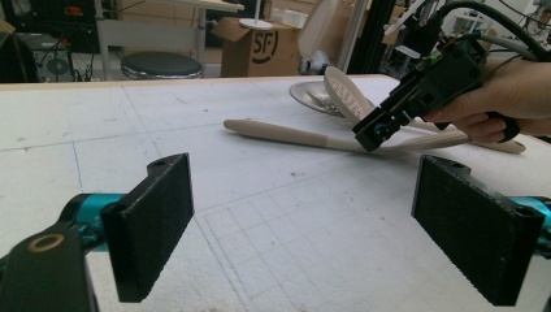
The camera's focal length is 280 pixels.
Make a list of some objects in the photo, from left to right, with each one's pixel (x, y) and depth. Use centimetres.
- black round stool: [138, 65], 106.7 cm
- cardboard box: [247, 52], 180.2 cm
- beige plastic spatula: [248, 128], 31.6 cm
- beige slotted spatula: [346, 96], 42.0 cm

